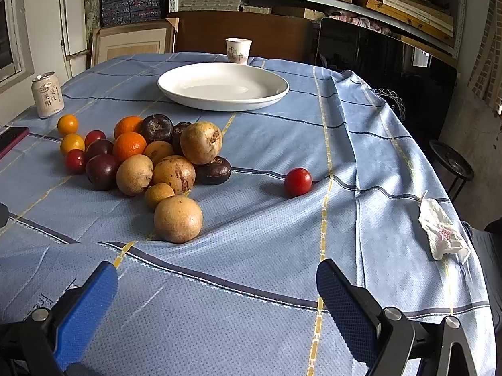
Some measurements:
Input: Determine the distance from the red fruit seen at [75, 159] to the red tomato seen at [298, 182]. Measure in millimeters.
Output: It's about 267 mm.
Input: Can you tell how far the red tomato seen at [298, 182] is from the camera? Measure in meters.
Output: Somewhere near 0.252 m.
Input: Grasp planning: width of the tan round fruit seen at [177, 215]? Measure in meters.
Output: 0.040 m or so.
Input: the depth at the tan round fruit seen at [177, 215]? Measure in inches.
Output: 7.8 in, roughly.
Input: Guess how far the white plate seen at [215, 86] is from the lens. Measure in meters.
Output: Around 0.498 m.
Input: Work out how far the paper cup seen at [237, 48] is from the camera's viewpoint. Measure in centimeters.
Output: The paper cup seen at [237, 48] sits about 59.8 cm away.
